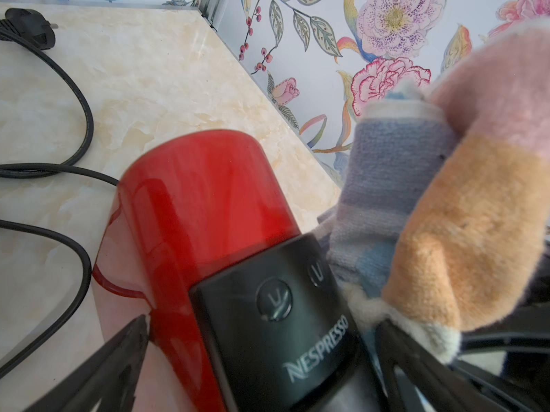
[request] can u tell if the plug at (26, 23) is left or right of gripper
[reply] left
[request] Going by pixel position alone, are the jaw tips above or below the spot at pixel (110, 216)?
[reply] below
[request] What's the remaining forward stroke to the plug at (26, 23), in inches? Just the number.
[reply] 9.6
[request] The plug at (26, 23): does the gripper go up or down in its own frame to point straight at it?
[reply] up
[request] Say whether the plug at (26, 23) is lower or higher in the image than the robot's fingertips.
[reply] higher
